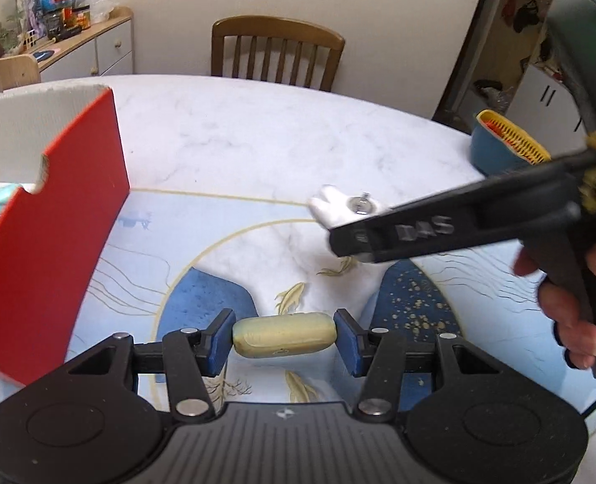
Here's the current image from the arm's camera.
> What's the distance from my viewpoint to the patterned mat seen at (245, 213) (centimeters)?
27.8 cm
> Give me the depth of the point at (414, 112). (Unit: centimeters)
121.4 cm
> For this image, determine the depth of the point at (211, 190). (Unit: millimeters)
289 mm
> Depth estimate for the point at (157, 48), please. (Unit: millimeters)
918 mm
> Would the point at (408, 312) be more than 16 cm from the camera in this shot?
Yes
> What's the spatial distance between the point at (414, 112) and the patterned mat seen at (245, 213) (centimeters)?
121.6 cm
